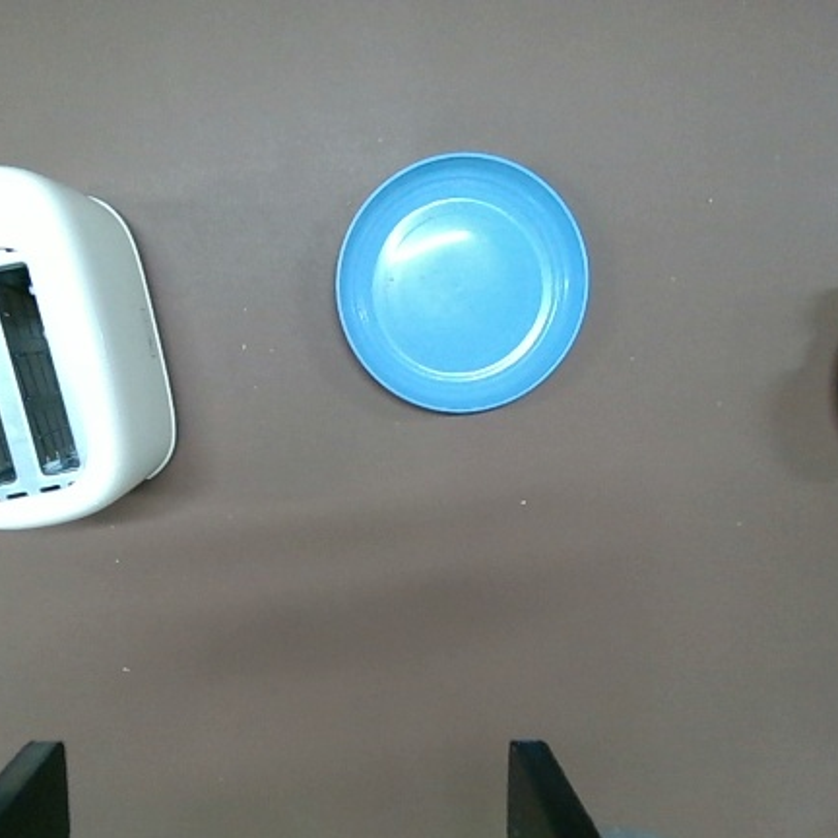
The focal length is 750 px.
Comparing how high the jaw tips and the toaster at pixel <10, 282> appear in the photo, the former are lower.
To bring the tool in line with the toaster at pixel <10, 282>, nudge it left.
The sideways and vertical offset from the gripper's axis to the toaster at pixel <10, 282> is 7.9 in left and 6.2 in up.
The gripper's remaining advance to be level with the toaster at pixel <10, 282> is 13.0 in.
